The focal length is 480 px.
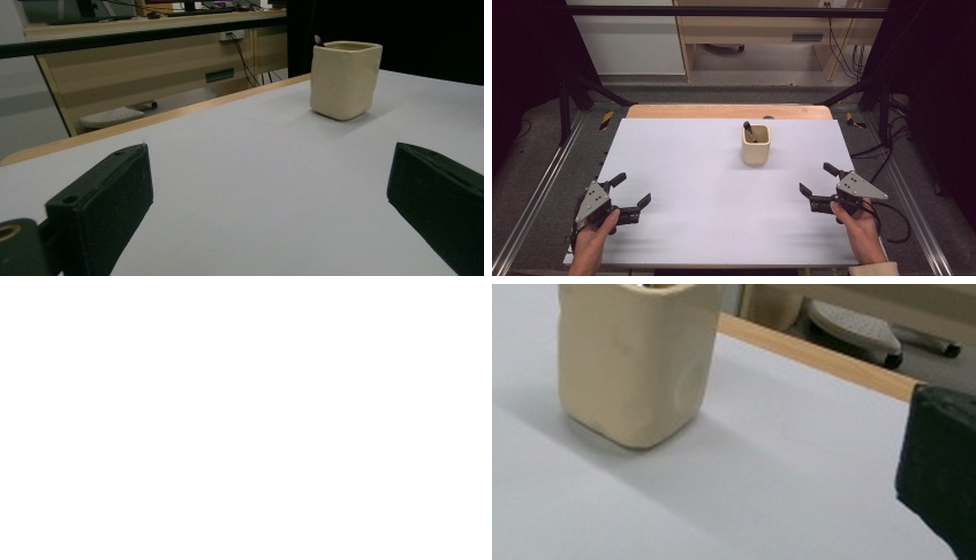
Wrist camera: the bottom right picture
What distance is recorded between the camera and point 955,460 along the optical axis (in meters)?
0.090

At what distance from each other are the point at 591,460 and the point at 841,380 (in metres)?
0.231

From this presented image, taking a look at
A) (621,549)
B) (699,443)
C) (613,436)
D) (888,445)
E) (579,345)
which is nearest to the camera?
(621,549)

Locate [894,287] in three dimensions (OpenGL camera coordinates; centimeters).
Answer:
(43.6, 37.3, -139.7)

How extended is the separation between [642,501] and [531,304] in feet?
0.940

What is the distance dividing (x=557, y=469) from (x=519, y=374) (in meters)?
0.114

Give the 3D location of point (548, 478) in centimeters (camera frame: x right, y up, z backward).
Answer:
(-10.3, -3.2, -26.0)

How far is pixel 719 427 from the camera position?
335 mm

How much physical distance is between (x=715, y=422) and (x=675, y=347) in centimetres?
8.9

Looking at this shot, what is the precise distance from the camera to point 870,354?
1978 mm

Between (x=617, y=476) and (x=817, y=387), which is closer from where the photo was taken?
(x=617, y=476)

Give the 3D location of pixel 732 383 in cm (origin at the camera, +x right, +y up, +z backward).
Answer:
(-0.2, 3.1, -38.9)

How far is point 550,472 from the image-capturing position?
0.265 meters

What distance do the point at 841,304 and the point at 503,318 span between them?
4.017ft

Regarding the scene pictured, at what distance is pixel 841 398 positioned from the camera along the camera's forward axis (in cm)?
39.9

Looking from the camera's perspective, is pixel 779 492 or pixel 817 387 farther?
pixel 817 387

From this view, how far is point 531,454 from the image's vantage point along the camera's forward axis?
274mm

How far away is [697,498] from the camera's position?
0.273 meters

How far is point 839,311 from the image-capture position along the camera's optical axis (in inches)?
79.51

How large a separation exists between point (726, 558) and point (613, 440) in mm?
100

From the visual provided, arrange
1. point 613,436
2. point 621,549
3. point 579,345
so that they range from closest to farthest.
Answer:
point 621,549, point 579,345, point 613,436

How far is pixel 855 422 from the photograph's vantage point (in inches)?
14.57

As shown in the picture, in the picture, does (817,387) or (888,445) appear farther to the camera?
(817,387)
